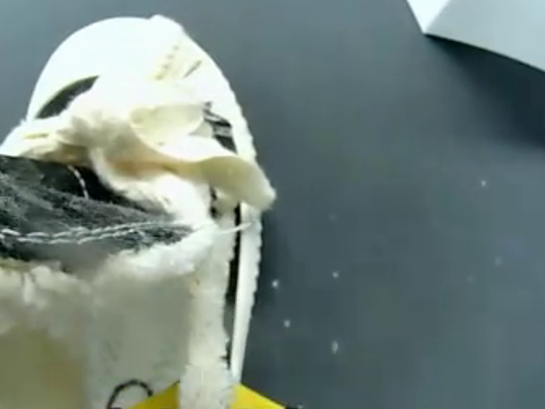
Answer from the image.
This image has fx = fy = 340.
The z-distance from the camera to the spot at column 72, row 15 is 0.170 m.
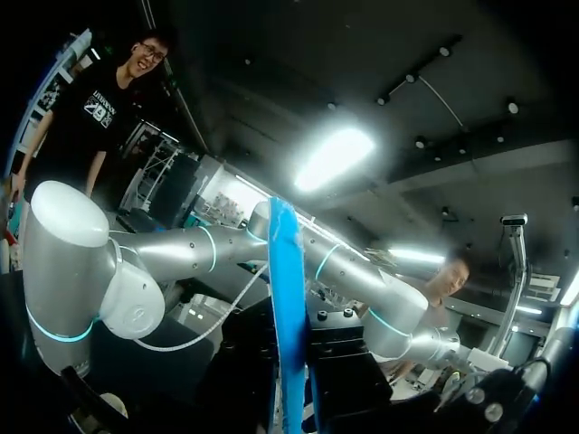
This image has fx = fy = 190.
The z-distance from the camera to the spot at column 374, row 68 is 1.280 m.
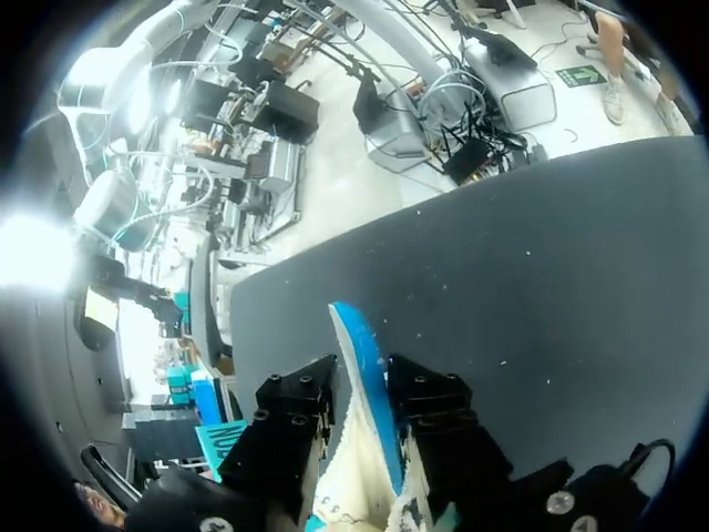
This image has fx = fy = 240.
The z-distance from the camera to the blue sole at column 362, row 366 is 0.099 m.
